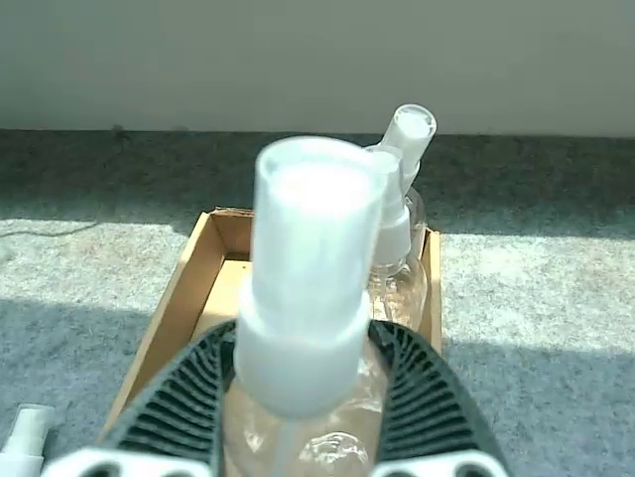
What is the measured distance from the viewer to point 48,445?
0.798 feet

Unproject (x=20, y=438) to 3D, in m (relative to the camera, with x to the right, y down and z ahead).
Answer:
(-0.157, 0.102, 0.227)

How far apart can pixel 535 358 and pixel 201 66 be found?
0.323 m

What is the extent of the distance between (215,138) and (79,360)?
0.216 meters

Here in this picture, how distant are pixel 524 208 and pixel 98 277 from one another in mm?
309

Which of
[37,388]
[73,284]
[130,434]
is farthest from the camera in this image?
[73,284]

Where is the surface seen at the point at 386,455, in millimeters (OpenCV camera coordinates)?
(10, 37, 78)

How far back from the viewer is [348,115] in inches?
15.19

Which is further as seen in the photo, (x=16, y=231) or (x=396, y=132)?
(x=16, y=231)

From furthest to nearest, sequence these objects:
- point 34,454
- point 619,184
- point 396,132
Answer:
point 619,184, point 34,454, point 396,132

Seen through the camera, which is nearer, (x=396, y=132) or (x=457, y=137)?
(x=396, y=132)

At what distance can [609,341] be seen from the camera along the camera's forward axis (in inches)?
10.31

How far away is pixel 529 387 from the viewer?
248 mm

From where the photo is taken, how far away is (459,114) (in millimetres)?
374

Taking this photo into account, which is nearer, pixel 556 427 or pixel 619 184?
pixel 556 427

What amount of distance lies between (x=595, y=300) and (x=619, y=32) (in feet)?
0.616

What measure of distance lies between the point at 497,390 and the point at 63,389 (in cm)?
24.9

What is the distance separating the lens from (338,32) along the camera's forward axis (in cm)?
33.2

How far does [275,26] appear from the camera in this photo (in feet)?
1.096

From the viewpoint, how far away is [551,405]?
0.240 metres

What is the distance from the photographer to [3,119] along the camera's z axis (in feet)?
1.408

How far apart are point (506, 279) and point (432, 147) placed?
5.46 inches

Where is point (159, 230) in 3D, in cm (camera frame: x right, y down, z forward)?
(-12.8, -0.7, 33.9)
